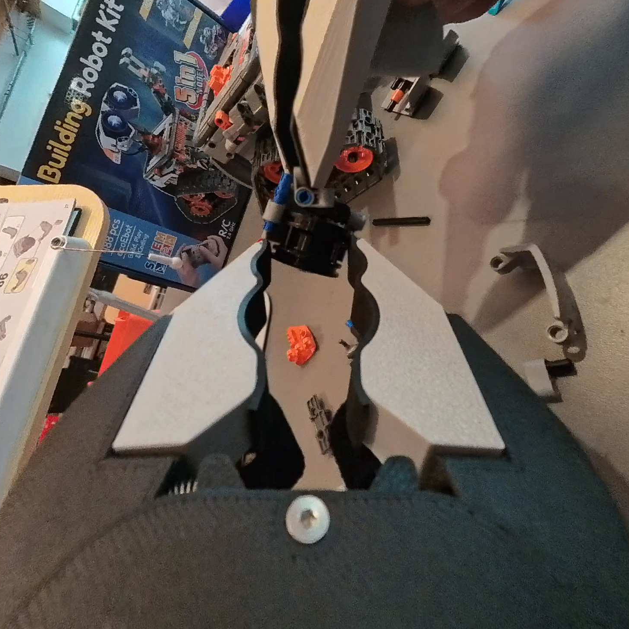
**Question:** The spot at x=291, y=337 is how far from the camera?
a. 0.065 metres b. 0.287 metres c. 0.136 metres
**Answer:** b

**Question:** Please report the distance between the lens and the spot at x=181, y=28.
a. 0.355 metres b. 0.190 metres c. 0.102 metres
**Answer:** a

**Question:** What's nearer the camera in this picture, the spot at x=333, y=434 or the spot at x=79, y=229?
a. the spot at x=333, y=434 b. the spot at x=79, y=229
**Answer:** a

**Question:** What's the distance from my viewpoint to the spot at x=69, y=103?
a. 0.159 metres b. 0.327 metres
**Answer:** b

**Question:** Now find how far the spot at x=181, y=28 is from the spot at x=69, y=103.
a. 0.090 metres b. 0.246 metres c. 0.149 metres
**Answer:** c

